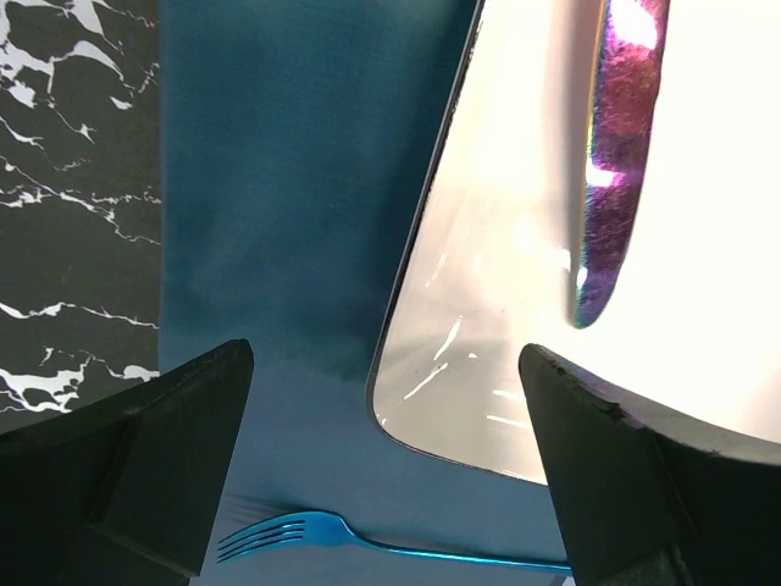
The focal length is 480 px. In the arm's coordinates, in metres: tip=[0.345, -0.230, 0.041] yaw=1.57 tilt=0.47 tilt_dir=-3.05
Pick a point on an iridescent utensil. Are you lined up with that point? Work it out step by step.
Iridescent utensil: at (632, 25)
Where the gripper would land: (386, 357)
Offset right in the picture ≈ 0.057 m
Offset up in the picture ≈ 0.092 m
Picture right, in the arm's axes = (cos(yaw), sin(yaw)) = (cos(1.57), sin(1.57)) = (0.001, 1.000)
Picture up, in the arm's axes = (-sin(yaw), cos(yaw)) = (-1.000, 0.001)
Move = offset right × picture right + offset up × picture up = 0.057 × (0.001, 1.000) + 0.092 × (-1.000, 0.001) = (-0.092, 0.057) m
New position = tip + move = (0.345, -0.230) + (-0.092, 0.057) = (0.253, -0.173) m
Length of the move = √((-0.092)² + 0.057²) = 0.108 m
Lined up (within 0.02 m)? 0.108 ≥ 0.02, so no
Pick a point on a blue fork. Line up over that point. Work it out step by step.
Blue fork: at (313, 528)
Where the gripper would land: (386, 357)
Offset right in the picture ≈ -0.036 m
Offset up in the picture ≈ -0.112 m
Picture right, in the arm's axes = (cos(yaw), sin(yaw)) = (cos(1.57), sin(1.57)) = (0.001, 1.000)
Picture up, in the arm's axes = (-sin(yaw), cos(yaw)) = (-1.000, 0.001)
Move = offset right × picture right + offset up × picture up = -0.036 × (0.001, 1.000) + (-0.112) × (-1.000, 0.001) = (0.112, -0.036) m
New position = tip + move = (0.345, -0.230) + (0.112, -0.036) = (0.457, -0.266) m
Length of the move = √(0.112² + (-0.036)²) = 0.118 m
Already lined up (within 0.02 m)? 0.118 ≥ 0.02, so no
